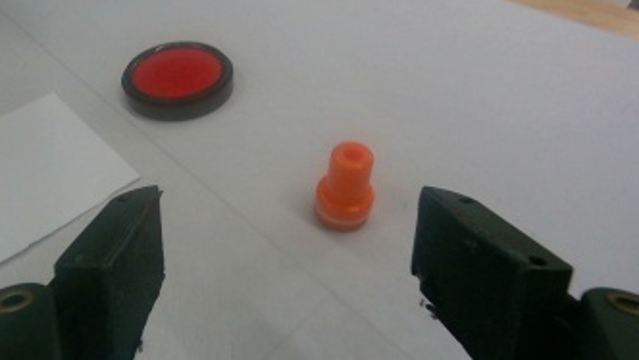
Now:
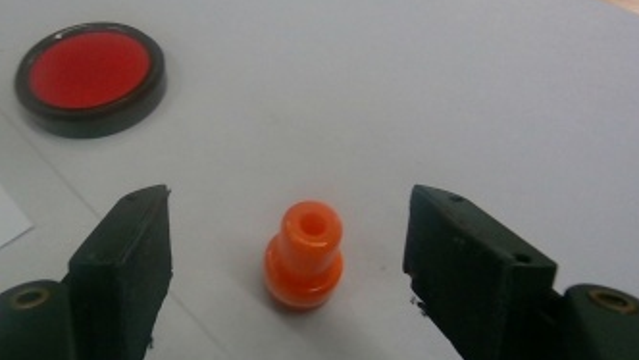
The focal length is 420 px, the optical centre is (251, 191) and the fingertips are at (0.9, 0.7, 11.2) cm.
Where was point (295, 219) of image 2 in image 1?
[340, 151]
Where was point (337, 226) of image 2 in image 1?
[370, 155]
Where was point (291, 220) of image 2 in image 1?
[337, 151]
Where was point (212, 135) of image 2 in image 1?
[271, 120]
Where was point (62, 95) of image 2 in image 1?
[157, 89]
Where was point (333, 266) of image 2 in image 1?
[367, 193]
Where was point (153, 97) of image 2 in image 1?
[224, 93]
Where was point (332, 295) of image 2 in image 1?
[365, 220]
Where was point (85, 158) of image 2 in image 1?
[176, 135]
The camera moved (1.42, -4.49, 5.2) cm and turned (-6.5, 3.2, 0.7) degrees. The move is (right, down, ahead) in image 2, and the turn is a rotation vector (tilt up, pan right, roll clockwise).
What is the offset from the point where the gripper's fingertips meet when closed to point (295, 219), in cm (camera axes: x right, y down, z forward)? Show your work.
Same point in image 1: (340, 151)
Lens distortion: small
With the camera's turn undone = (340, 151) rotated by (6.5, -3.2, -0.7) degrees = (316, 102)
Disparity in y = 102 − 219 = -117 px
Pixels from centre = 102 − 191 = -89 px
Depth = (focal length × move down − pixels from centre × move ahead) ÷ disparity = (420 × (-4.49) − (-89) × 5.2) ÷ (-117) = (-1885.8 − (-462.8)) ÷ (-117) = -1423 ÷ (-117) = 12.2 cm
Right of the camera = (x − centre x) × depth ÷ focal length = (295 − 251) × 12.2 ÷ 420 = 1.3 cm
Down from the camera = (y − centre y) × depth ÷ focal length = (219 − 191) × 12.2 ÷ 420 = 0.8 cm
From the fingertips = (right, down, depth) − fingertips = (1.3, 0.8, 12.2) − (0.9, 0.7, 11.2) = (0.4, 0.1, 1.0) cm
Would the fingertips close on that exact spot? maybe
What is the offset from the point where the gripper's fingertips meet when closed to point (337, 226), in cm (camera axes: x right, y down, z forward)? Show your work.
Same point in image 1: (370, 155)
Lens distortion: small
With the camera's turn undone = (370, 155) rotated by (6.5, -3.2, -0.7) degrees = (346, 106)
Disparity in y = 106 − 226 = -120 px
Pixels from centre = 106 − 191 = -85 px
Depth = (focal length × move down − pixels from centre × move ahead) ÷ disparity = (420 × (-4.49) − (-85) × 5.2) ÷ (-120) = (-1885.8 − (-442)) ÷ (-120) = -1443.8 ÷ (-120) = 12.0 cm
Right of the camera = (x − centre x) × depth ÷ focal length = (337 − 251) × 12.0 ÷ 420 = 2.5 cm
Down from the camera = (y − centre y) × depth ÷ focal length = (226 − 191) × 12.0 ÷ 420 = 1.0 cm
From the fingertips = (right, down, depth) − fingertips = (2.5, 1.0, 12.0) − (0.9, 0.7, 11.2) = (1.6, 0.3, 0.8) cm
Would the fingertips close on that exact spot? maybe
